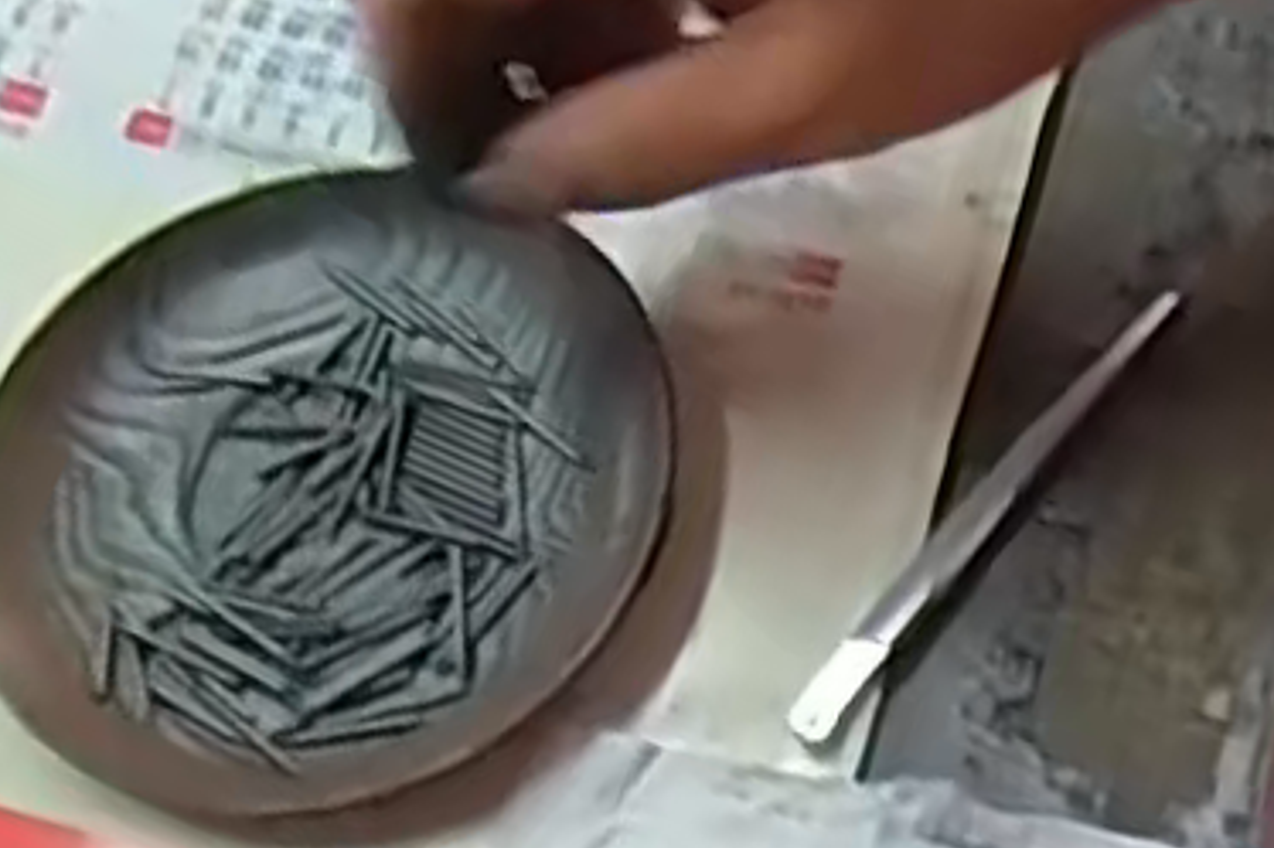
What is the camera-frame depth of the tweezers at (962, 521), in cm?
33.8
